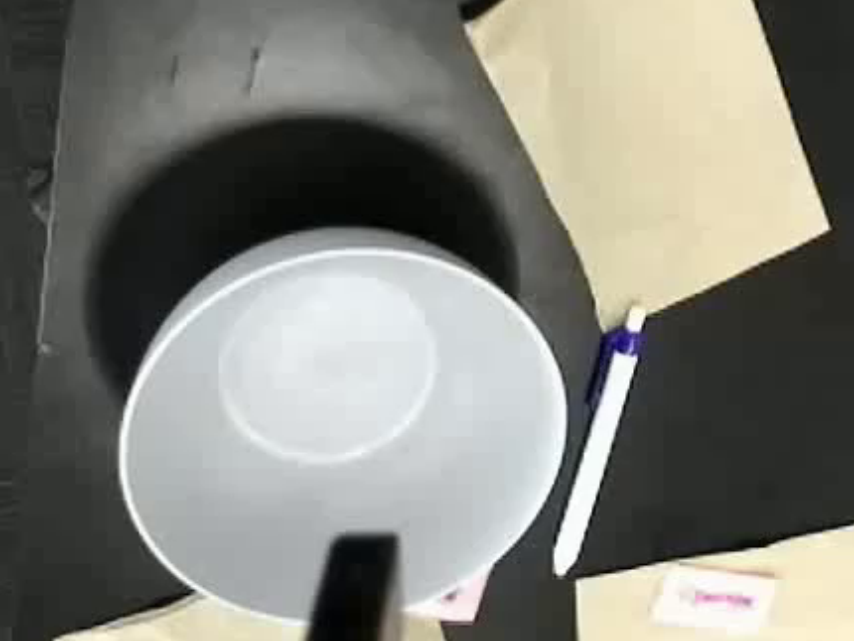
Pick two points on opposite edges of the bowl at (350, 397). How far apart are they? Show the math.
Physical size ≈ 16.7 cm
Opposite edges: (120, 452), (560, 388)
Apparent size = sqrt((560 - 120)^2 + (452 - 388)^2) = 445 px
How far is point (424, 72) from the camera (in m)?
0.55
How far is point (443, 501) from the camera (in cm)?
61.6
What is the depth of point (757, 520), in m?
0.72
